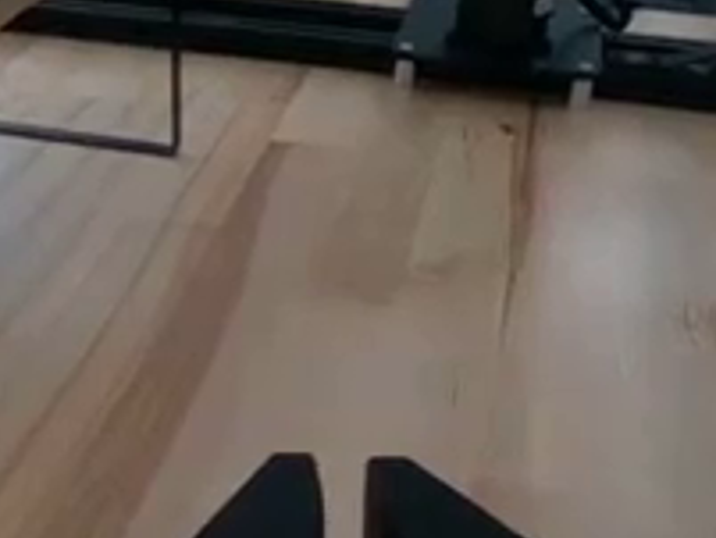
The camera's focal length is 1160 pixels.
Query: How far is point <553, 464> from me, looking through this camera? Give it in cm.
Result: Its depth is about 43.8 centimeters.
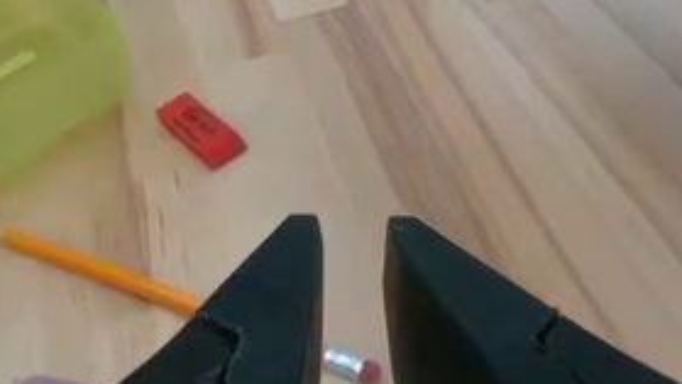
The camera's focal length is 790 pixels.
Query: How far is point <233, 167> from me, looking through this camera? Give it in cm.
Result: Its depth is about 36.3 centimeters.
